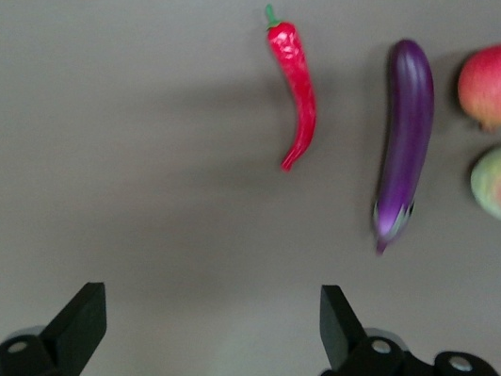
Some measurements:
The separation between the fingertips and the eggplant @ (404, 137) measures 28.9 centimeters.
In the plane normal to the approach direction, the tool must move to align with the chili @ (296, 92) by 7.0 centimeters right and 10.6 centimeters up.
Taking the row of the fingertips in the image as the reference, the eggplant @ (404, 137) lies above it.
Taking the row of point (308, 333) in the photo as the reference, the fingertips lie above it.
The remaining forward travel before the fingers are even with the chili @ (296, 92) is 22.2 centimeters.
